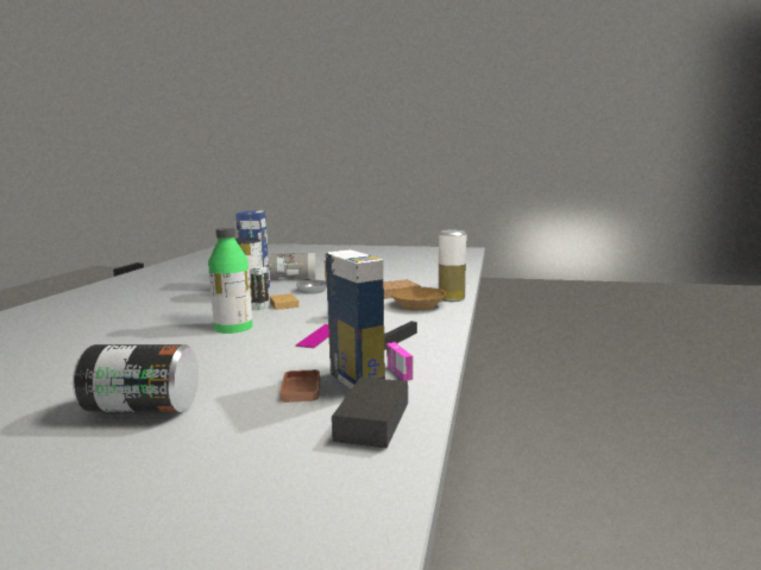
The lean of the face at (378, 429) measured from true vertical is 0°.
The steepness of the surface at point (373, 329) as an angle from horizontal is 90°.
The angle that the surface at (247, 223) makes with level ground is 90°.
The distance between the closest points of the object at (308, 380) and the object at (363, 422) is 49 millimetres.
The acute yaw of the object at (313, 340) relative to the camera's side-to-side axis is 72°.
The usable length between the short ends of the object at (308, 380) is 65 millimetres.
